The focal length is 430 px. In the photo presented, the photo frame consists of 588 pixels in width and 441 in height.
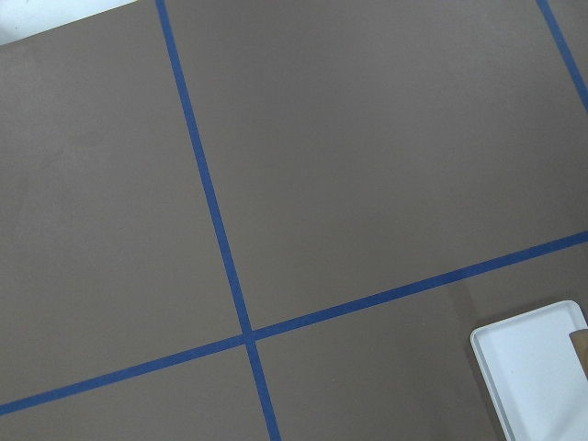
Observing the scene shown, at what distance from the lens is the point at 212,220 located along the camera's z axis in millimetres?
448

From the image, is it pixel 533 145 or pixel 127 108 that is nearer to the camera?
pixel 533 145

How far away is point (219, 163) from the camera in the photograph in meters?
0.458

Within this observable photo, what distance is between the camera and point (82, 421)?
1.395 feet

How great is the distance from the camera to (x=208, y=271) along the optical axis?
0.440 m

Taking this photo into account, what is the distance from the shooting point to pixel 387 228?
0.433 metres

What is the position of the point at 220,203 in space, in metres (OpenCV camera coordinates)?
(-0.077, -0.021, 0.451)

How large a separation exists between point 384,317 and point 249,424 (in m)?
0.167

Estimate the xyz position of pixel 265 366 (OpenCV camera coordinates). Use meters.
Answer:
(-0.028, 0.141, 0.421)

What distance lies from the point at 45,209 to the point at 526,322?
508 millimetres

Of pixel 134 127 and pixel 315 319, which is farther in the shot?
pixel 134 127

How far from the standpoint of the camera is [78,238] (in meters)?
0.456

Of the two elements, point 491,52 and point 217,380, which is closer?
point 217,380

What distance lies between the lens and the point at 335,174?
446 mm

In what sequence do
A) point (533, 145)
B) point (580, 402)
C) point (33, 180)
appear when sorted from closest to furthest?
point (580, 402) < point (533, 145) < point (33, 180)

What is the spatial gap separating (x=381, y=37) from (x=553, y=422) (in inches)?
16.53

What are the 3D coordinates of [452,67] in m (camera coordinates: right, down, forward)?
(0.168, -0.166, 0.455)

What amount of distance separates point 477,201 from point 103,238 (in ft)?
1.279

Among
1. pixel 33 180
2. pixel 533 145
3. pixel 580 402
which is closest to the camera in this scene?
pixel 580 402

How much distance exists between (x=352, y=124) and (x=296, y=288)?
183 millimetres

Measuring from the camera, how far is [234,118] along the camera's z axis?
46.4 cm

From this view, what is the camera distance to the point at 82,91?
0.483 meters

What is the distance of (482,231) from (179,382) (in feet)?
1.106
